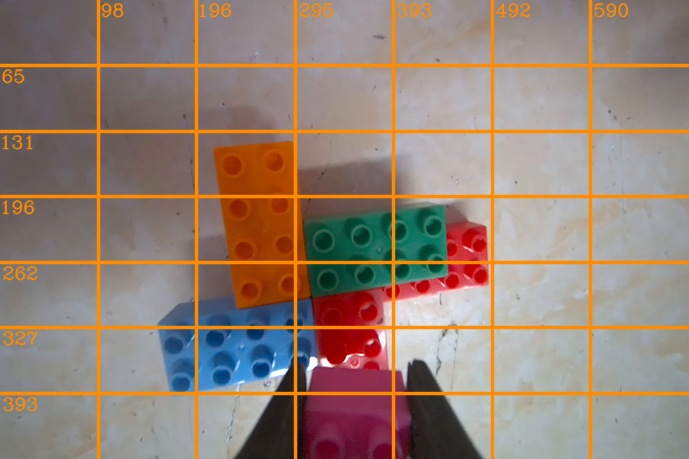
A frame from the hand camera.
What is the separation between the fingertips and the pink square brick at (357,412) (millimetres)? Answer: 16mm
